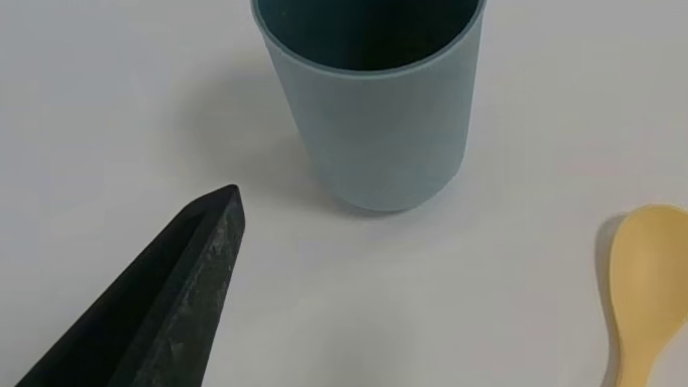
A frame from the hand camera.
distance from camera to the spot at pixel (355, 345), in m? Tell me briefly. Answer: The spot at pixel (355, 345) sits 0.258 meters from the camera.
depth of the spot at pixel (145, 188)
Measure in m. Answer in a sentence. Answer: Measured from the camera, the spot at pixel (145, 188) is 0.305 meters away.
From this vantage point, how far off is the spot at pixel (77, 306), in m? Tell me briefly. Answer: The depth at the spot at pixel (77, 306) is 0.282 meters.
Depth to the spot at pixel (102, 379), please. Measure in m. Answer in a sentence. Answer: From the viewpoint of this photo, the spot at pixel (102, 379) is 0.084 meters away.
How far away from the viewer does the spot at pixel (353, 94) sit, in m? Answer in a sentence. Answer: Along the camera's viewing axis, the spot at pixel (353, 94) is 0.194 meters out.
